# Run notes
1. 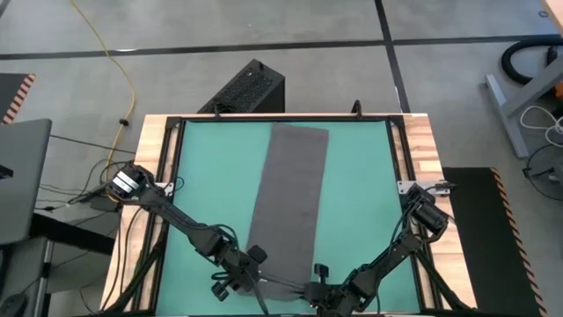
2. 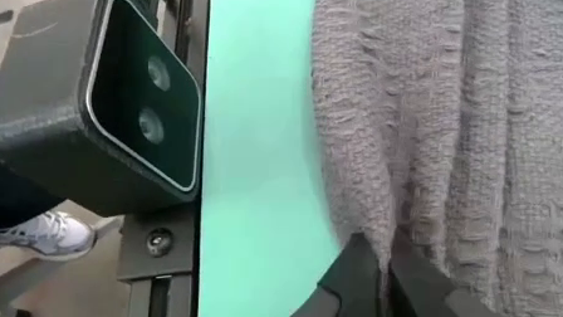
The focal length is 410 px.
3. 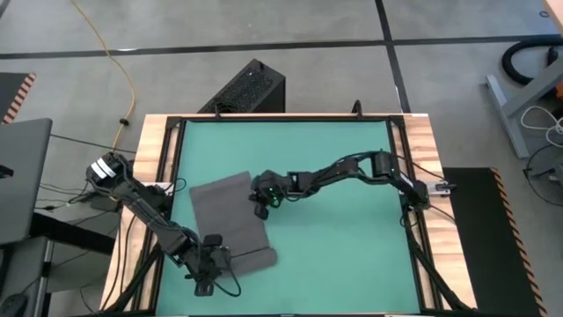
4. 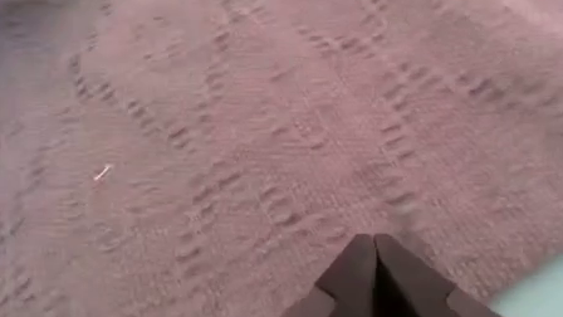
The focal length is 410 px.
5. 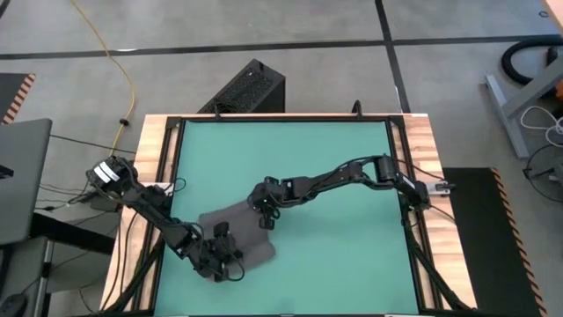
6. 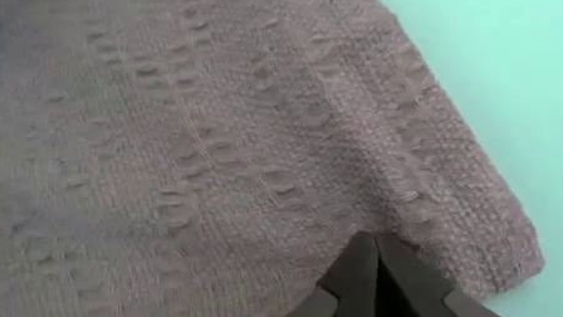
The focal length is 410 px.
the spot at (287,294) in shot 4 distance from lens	12.7cm
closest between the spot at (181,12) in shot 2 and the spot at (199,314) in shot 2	the spot at (199,314) in shot 2
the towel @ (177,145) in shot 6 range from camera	11.6cm
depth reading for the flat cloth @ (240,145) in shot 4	16.2cm
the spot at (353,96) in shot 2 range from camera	10.4cm
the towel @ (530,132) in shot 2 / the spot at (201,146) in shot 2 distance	8.7cm
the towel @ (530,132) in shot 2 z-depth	9.6cm
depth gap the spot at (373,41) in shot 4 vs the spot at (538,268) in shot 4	6.5cm
